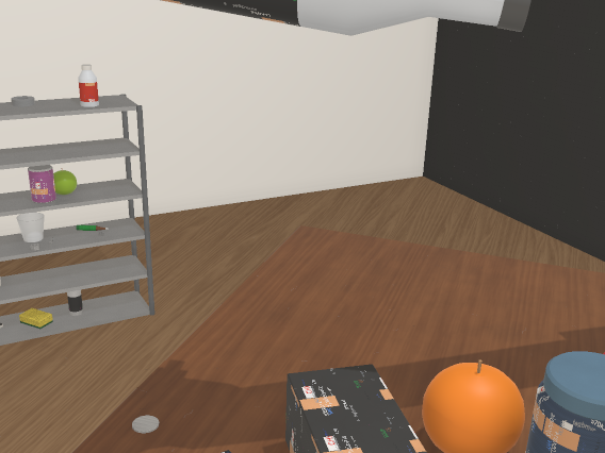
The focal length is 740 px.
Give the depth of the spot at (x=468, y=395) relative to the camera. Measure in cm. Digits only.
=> 52.9
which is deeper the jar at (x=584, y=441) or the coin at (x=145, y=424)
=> coin
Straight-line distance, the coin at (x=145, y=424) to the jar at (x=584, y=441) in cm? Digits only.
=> 33.3
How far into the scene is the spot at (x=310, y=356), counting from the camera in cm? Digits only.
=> 69.6
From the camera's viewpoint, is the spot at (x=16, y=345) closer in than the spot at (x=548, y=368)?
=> no
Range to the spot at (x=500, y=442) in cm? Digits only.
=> 52.6
